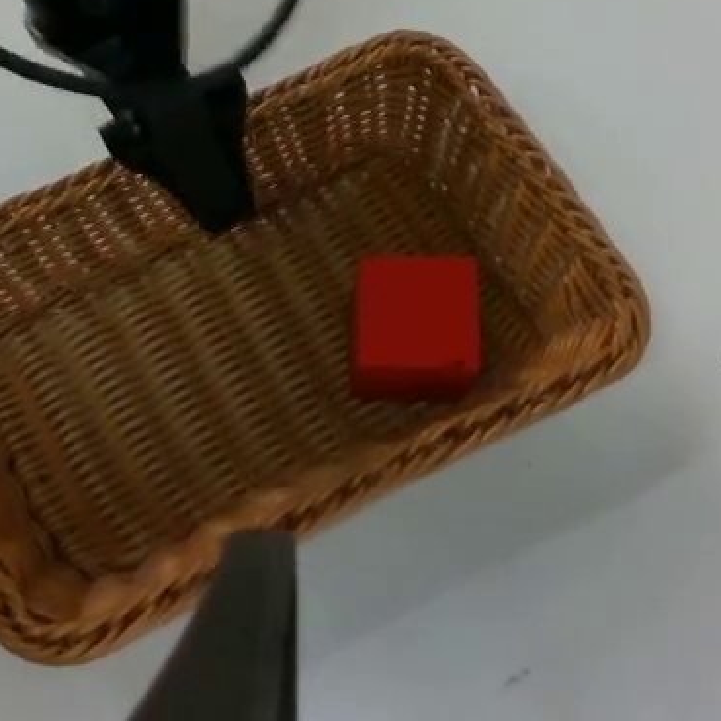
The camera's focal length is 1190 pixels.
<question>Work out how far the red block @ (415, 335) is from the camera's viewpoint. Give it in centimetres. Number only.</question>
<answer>49.1</answer>
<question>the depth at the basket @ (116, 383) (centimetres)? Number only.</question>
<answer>53.9</answer>
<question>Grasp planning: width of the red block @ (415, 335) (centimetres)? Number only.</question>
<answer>5.1</answer>
